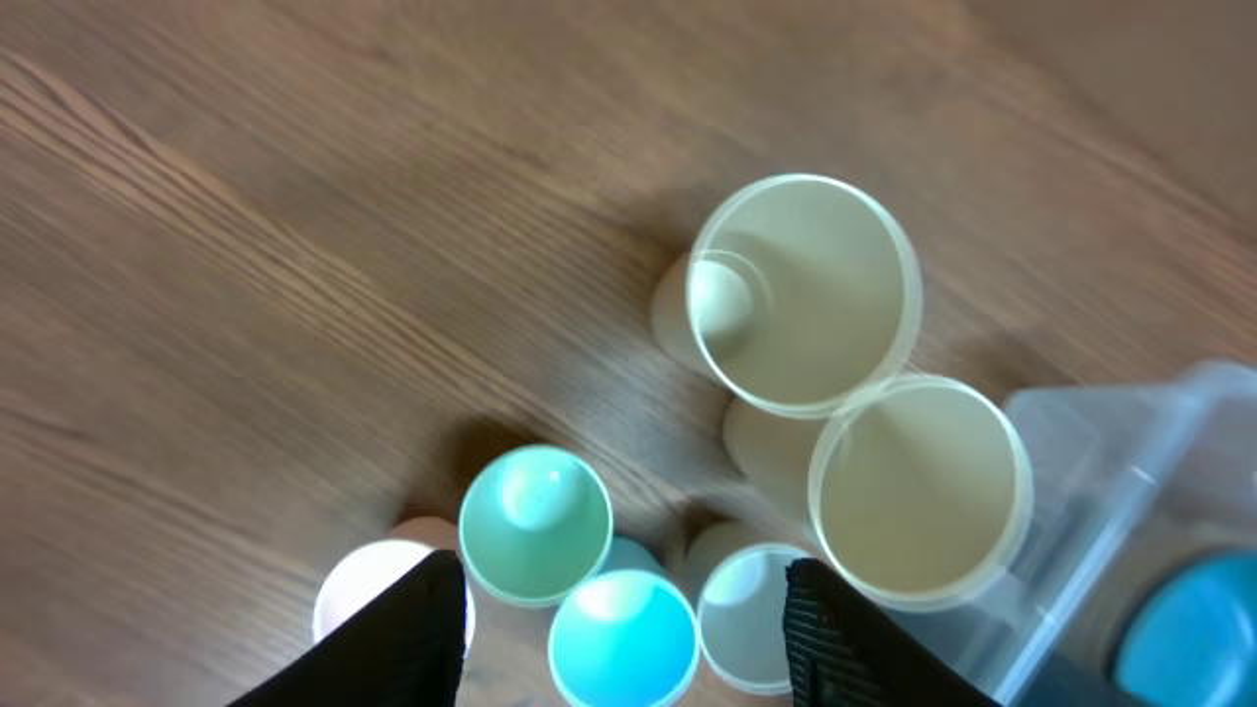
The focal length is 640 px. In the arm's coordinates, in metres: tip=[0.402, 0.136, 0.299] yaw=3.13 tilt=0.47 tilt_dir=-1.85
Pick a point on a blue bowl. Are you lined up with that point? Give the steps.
Blue bowl: pixel (1189, 645)
Where the gripper would land: (562, 406)
Gap right in the image ≈ 0.363 m
Gap up in the image ≈ -0.132 m
Image right, in the arm's axes = (cos(yaw), sin(yaw)) = (cos(3.13), sin(3.13)) = (-1.000, 0.012)
Image up, in the arm's axes = (-sin(yaw), cos(yaw)) = (-0.012, -1.000)
Move = gap right × image right + gap up × image up = 0.363 × (-1.000, 0.012) + (-0.132) × (-0.012, -1.000) = (-0.361, 0.136) m
Goal = tip + move = (0.402, 0.136) + (-0.361, 0.136) = (0.041, 0.272) m
Length of the move = √((-0.361)² + 0.136²) = 0.386 m
Lined up (within 0.02 m)? 0.386 ≥ 0.02, so no
